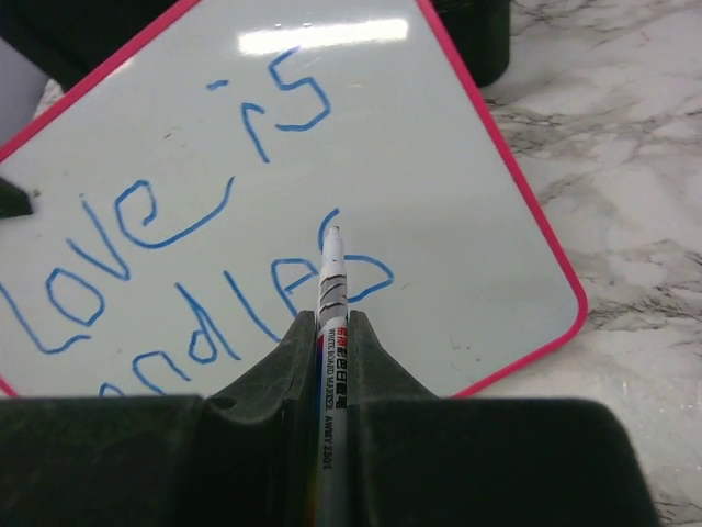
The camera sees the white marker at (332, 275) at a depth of 15.2 centimeters.
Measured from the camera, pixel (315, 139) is 23.8 centimeters away.
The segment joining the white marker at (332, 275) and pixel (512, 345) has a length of 16.7 centimeters.
